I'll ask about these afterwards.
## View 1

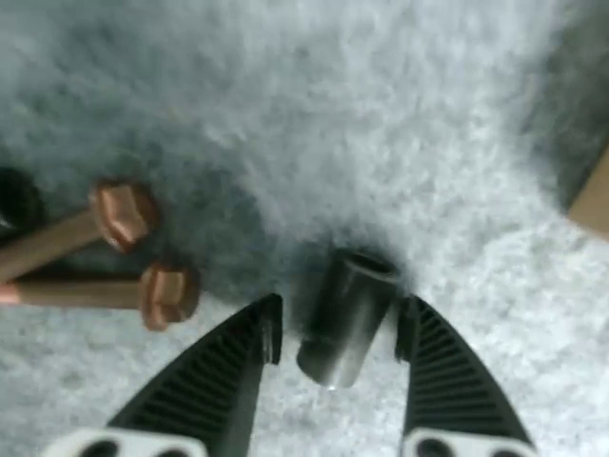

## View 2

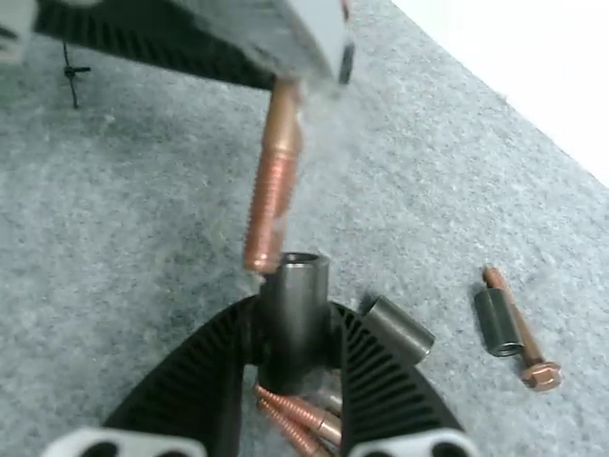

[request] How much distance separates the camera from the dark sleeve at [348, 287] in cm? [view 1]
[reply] roughly 10.7 cm
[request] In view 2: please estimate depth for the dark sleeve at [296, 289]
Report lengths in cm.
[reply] roughly 11.2 cm
